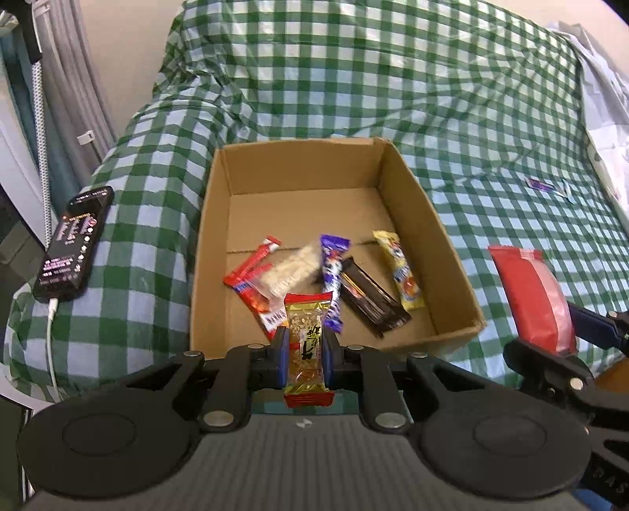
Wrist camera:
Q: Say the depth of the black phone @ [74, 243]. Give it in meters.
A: 0.242
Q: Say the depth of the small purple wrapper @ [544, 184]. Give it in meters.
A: 0.569
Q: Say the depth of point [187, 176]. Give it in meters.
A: 0.380
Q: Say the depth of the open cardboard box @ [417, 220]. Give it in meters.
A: 0.376
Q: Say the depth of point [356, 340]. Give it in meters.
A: 0.339
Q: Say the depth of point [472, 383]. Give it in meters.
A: 0.072
